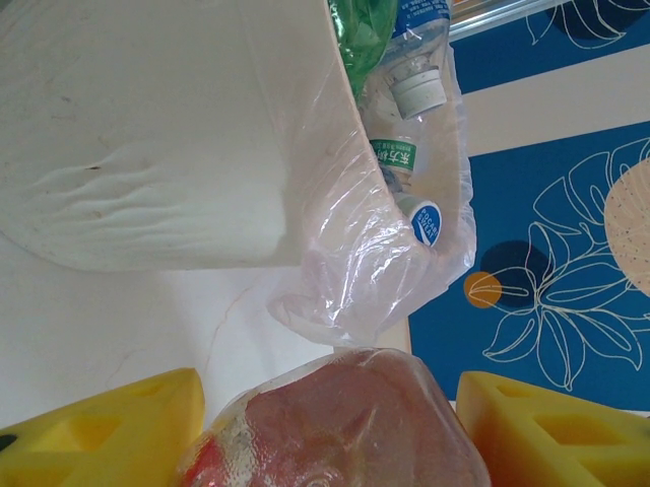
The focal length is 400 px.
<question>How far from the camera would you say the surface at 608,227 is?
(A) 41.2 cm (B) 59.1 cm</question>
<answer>(B)</answer>
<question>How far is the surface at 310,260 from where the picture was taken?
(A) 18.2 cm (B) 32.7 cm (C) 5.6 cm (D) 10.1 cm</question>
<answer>(A)</answer>
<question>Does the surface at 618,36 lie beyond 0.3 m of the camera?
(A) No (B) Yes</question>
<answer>(B)</answer>
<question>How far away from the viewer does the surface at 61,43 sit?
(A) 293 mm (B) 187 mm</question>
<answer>(B)</answer>
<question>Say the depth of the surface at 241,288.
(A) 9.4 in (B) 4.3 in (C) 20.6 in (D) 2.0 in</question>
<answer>(C)</answer>
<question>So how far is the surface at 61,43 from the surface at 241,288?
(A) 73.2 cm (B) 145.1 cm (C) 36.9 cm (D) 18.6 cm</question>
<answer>(C)</answer>
